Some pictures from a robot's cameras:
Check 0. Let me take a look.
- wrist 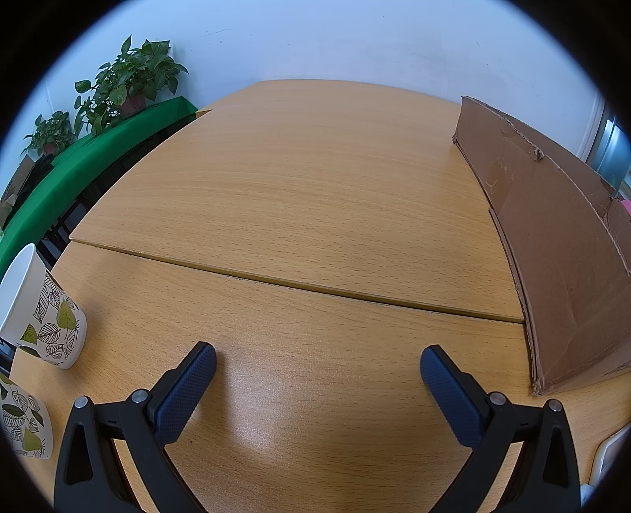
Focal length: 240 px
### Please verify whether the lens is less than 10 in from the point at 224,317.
yes

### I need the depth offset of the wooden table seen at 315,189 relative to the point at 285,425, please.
4.0 in more distance.

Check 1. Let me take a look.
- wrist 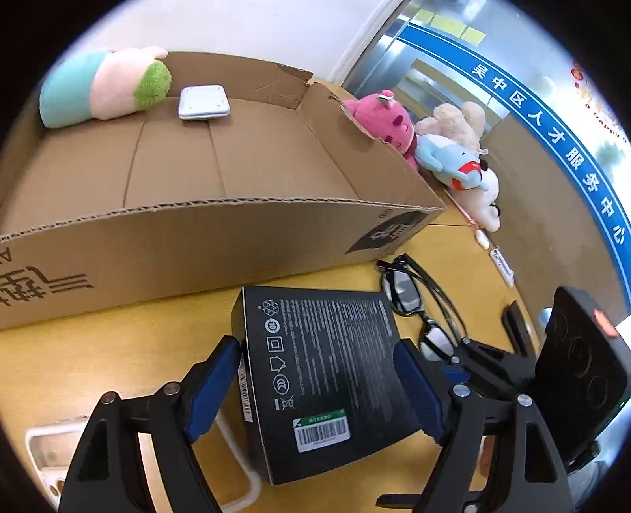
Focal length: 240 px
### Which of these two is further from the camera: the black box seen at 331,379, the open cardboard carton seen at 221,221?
The black box is deeper.

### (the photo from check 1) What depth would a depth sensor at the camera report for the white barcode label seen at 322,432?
I'd estimate 3.8 in.

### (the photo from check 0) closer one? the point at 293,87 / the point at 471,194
I'd say the point at 471,194.

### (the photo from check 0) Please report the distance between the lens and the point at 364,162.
Roughly 8.9 in from the viewpoint.

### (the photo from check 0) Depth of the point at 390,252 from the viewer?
It's roughly 6.1 in from the lens.

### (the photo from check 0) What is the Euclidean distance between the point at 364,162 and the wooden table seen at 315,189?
Best guess: 2.9 in.

